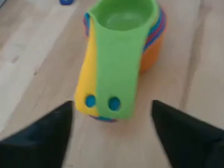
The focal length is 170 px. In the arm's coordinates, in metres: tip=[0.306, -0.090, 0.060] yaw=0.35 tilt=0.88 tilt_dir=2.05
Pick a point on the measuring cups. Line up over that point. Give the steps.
Measuring cups: pixel (123, 44)
Going straight down, the gripper lands at: (117, 135)
Error right in the picture ~ 0.013 m
Error up in the picture ~ 0.065 m
Picture right, in the arm's axes = (cos(yaw), sin(yaw)) = (cos(0.35), sin(0.35)) = (0.939, 0.343)
Picture up, in the arm's axes = (-sin(yaw), cos(yaw)) = (-0.343, 0.939)
Move = error right * picture right + error up * picture up = 0.013 * (0.939, 0.343) + 0.065 * (-0.343, 0.939) = (-0.010, 0.065) m
Goal = tip + move = (0.306, -0.090) + (-0.010, 0.065) = (0.296, -0.025) m
Length of the move = sqrt((-0.010)**2 + 0.065**2) = 0.066 m
Lined up before the move (within 0.02 m)? 0.066 >= 0.02, so no
